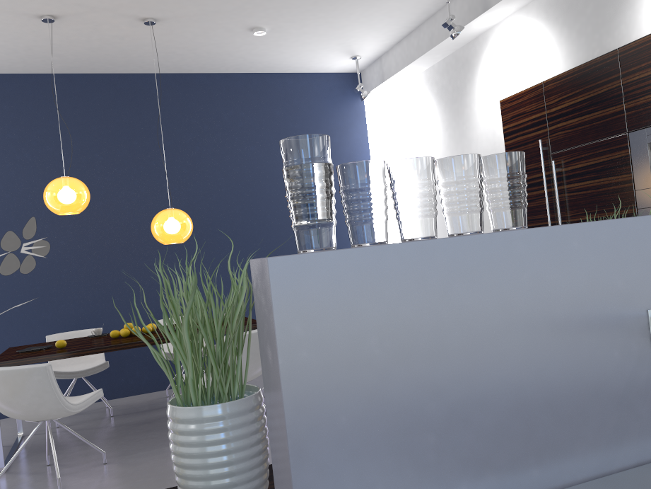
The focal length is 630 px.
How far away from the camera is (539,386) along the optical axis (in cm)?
93

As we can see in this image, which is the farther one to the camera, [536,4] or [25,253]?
[25,253]

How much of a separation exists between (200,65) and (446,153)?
2.86 metres

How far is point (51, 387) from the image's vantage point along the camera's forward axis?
13.1 feet

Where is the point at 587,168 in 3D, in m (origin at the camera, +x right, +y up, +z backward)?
(2.00, 0.58, -4.76)

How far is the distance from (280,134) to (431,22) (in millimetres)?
2229

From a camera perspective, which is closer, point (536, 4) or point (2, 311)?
point (536, 4)

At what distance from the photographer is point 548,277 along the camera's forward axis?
943mm

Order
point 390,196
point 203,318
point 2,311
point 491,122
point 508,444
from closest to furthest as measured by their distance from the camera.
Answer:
point 508,444 < point 203,318 < point 491,122 < point 2,311 < point 390,196

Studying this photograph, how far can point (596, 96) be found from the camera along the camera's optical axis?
460cm

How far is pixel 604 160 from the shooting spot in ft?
15.0

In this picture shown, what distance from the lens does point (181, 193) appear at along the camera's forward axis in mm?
7061

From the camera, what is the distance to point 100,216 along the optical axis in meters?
6.77

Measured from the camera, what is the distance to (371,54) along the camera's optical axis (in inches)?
284

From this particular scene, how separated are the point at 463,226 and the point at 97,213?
6403mm

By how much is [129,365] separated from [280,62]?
3.74 metres

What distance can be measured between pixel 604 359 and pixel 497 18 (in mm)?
5188

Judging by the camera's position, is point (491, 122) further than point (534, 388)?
Yes

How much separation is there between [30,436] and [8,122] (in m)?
3.66

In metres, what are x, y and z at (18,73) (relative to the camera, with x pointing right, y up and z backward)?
(-3.19, 1.77, -6.56)

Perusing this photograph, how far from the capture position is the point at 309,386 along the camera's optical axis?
0.81 metres

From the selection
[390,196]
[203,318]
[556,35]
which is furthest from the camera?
[390,196]

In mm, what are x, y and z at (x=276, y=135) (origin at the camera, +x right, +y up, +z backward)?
(-587, 1293, -7464)
